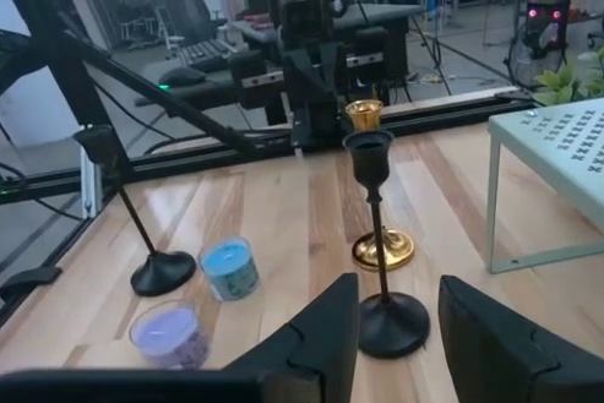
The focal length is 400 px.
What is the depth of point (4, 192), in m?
0.65
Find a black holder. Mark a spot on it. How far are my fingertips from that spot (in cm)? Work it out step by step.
Where the fingertips would meet: at (401, 290), depth ≈ 10.9 cm
Black holder: at (167, 270), depth ≈ 42.1 cm
Ahead = object depth - fingertip depth = 42.1 - 10.9 = 31.2 cm
Right of the fingertips ≈ -21.7 cm
Down from the fingertips ≈ 3.2 cm
Straight-line distance = √(ahead² + right² + down²) = √(31.2² + (-21.7)² + 3.2²) = 38.1 cm
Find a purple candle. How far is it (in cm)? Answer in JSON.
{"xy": [169, 338], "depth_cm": 31.2}
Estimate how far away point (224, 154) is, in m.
0.67
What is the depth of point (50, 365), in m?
0.35
